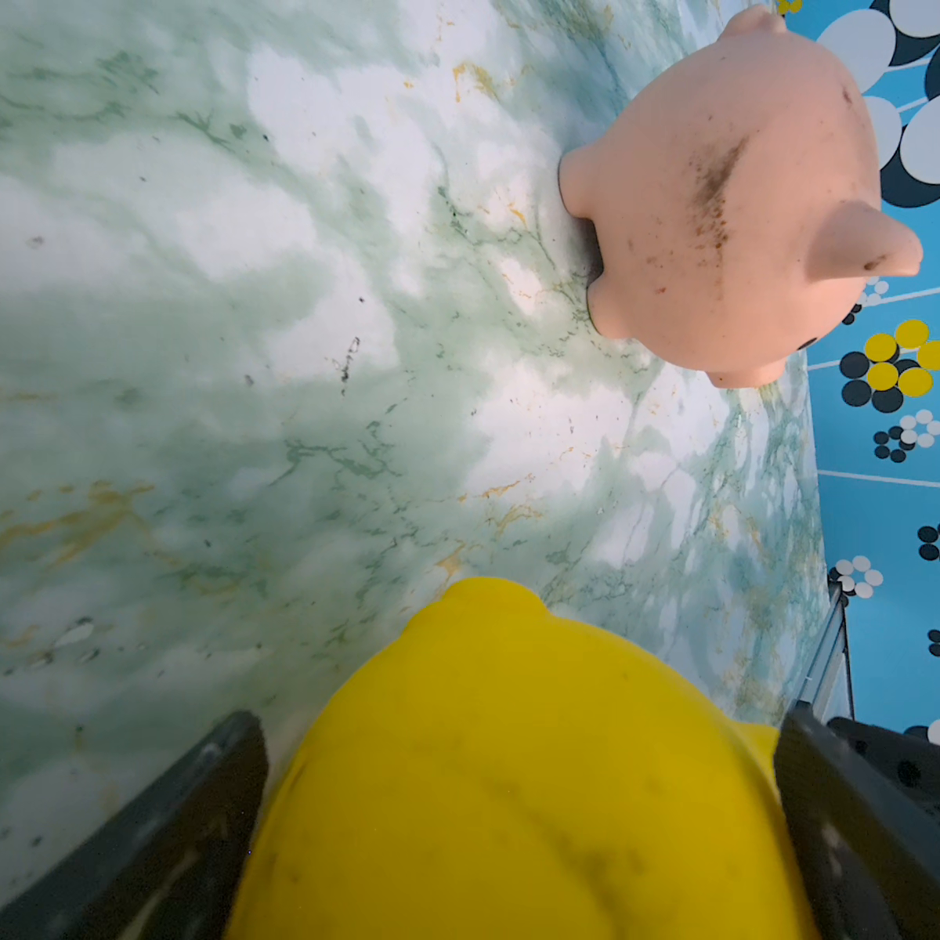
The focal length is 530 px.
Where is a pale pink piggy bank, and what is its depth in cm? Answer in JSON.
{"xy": [725, 187], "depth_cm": 16.7}
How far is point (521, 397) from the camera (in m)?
0.18
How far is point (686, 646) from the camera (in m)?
0.27
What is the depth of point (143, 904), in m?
0.07
